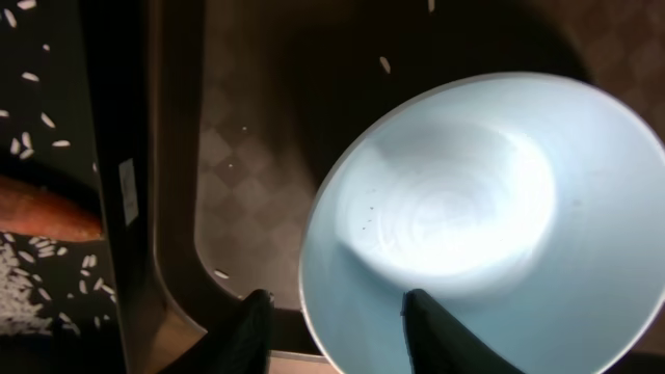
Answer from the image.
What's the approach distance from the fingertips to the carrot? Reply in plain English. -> 3.8cm along the approach axis.
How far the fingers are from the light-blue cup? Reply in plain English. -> Looks like 9.1cm.
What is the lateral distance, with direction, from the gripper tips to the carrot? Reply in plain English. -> Approximately 11.1cm left.
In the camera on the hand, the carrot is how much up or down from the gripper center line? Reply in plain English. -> 0.8cm up in the wrist view.
